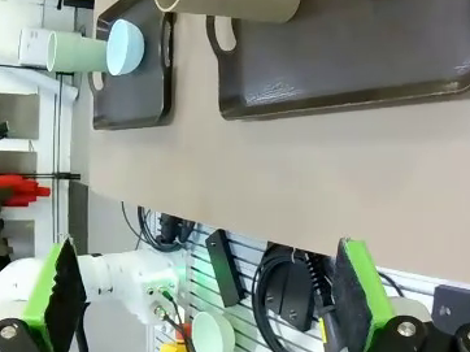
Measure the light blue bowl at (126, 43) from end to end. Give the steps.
Physical size ≈ 10.6 cm
Opposite edges: (125, 20), (125, 74)
Size in the image = 74 - 20 = 54 px
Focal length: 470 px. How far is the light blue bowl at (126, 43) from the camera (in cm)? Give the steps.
Depth = focal length · physical size / size in the image = 470 · 10.6 / 54 = 92.3 cm
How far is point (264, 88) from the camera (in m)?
0.609
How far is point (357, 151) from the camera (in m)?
0.473
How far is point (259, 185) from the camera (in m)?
0.616
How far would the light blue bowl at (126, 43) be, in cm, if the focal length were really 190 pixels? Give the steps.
Depth = focal length · physical size / size in the image = 190 · 10.6 / 54 = 37.3 cm
